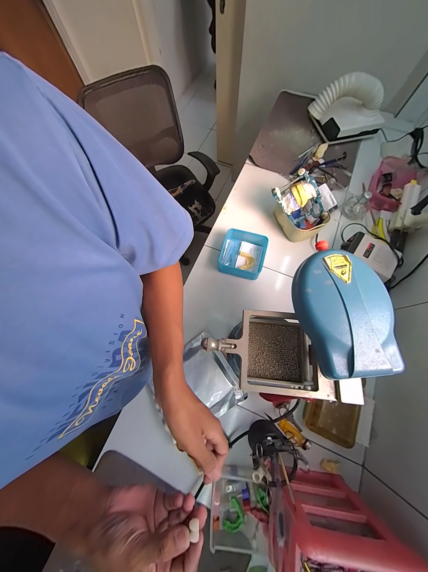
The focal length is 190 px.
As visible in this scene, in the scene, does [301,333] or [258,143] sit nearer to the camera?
[301,333]

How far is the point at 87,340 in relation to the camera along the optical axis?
0.17m

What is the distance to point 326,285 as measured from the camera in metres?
0.29

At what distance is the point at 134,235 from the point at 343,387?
373 mm

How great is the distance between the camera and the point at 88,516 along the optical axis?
23.1 centimetres

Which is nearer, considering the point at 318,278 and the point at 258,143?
the point at 318,278

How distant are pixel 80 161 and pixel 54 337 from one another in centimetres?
13.0

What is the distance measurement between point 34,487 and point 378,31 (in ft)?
5.87

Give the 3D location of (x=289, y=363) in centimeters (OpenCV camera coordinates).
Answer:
(15.0, 15.4, 38.1)

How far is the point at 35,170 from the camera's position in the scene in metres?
0.11

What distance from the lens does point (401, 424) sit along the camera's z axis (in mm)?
512

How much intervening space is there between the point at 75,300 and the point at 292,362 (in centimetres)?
37.8

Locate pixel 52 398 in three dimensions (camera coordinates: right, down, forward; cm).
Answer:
(-14.4, 9.9, 17.0)

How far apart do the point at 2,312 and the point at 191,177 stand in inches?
55.33

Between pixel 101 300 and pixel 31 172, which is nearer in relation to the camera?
pixel 31 172

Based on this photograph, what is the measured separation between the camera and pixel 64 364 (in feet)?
0.54

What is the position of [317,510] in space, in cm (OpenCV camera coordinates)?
(18.5, 40.1, 34.2)

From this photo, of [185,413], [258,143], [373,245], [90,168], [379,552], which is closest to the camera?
[90,168]

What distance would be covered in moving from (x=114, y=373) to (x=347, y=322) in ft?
1.05

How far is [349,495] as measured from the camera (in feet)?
1.25

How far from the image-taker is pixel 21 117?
10.5 centimetres

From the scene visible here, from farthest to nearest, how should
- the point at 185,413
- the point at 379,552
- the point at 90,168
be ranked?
the point at 379,552 → the point at 185,413 → the point at 90,168

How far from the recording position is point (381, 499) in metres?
0.38
